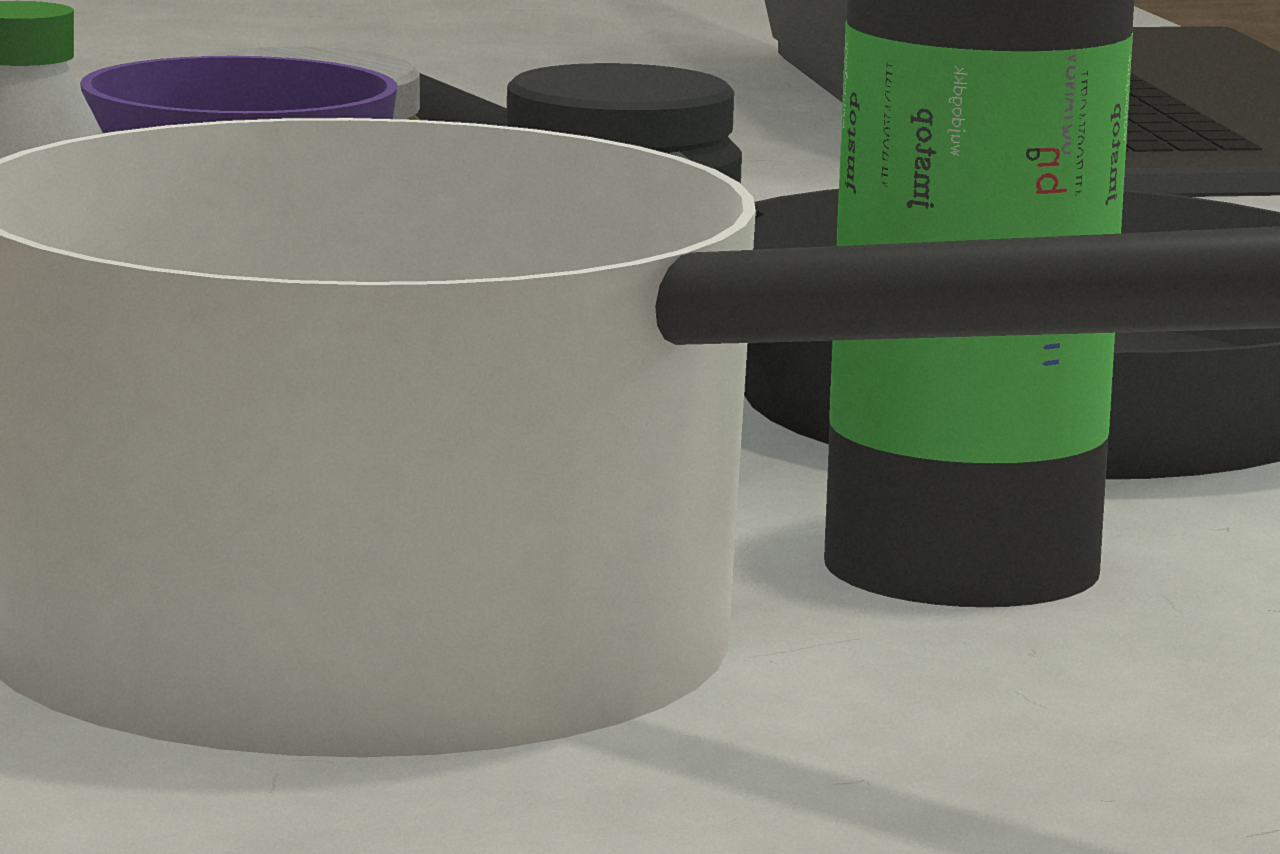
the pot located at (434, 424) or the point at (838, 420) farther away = point at (838, 420)
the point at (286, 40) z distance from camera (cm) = 190
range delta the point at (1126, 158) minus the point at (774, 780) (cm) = 67
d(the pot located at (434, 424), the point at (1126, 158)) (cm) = 73
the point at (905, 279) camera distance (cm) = 92
